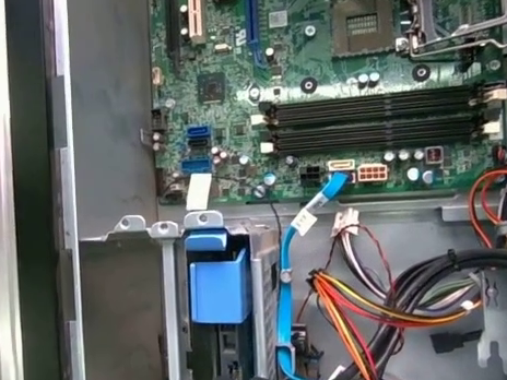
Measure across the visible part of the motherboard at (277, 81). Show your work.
Physical size ≈ 23.9 cm
Endpoints: (152, 81), (505, 81)
Size in pixels = 505 − 152 = 353 px
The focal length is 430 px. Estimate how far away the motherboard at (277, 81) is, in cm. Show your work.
Distance from the camera = focal length × physical size ÷ size in pixels = 430 × 23.9 ÷ 353 = 29.1 cm
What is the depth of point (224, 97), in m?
0.322
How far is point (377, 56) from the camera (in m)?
0.296
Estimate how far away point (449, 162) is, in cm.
28.5
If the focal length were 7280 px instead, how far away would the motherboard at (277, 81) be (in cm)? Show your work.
Distance from the camera = focal length × physical size ÷ size in pixels = 7280 × 23.9 ÷ 353 = 492.9 cm
